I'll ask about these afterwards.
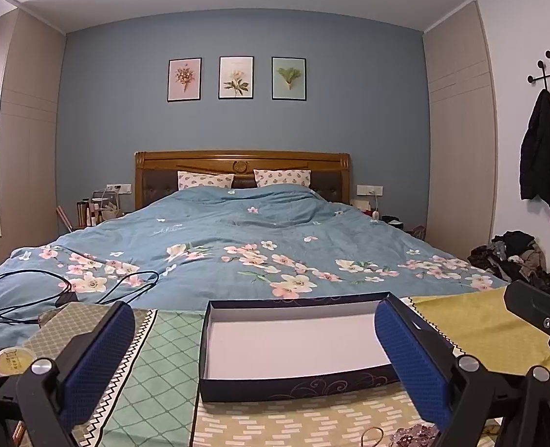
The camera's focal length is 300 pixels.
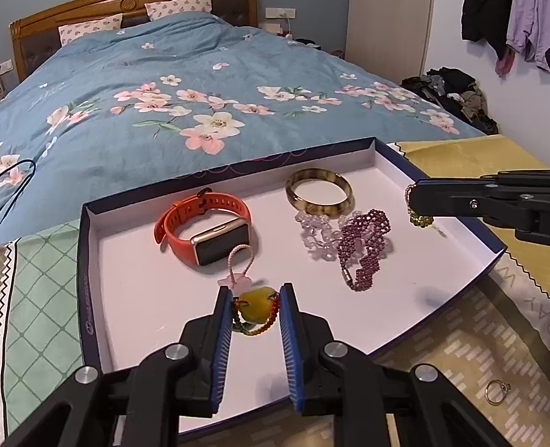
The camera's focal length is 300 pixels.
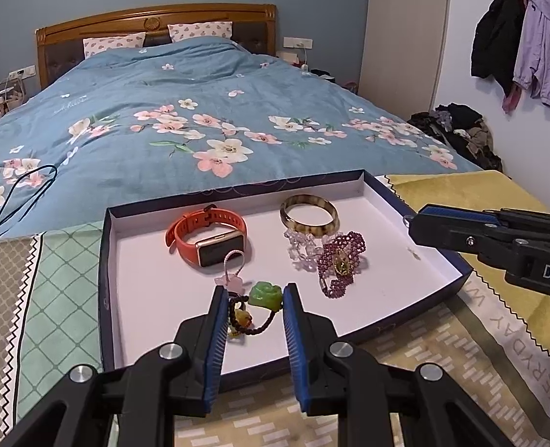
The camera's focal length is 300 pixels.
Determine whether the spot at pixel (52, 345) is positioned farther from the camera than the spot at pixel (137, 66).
No.
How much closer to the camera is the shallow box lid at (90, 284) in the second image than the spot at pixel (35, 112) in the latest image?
0.67 meters.
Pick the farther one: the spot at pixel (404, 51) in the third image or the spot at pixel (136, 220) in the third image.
The spot at pixel (404, 51) in the third image.
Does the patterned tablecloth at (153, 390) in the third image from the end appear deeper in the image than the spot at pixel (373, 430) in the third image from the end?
Yes.
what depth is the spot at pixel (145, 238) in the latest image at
0.27 meters.
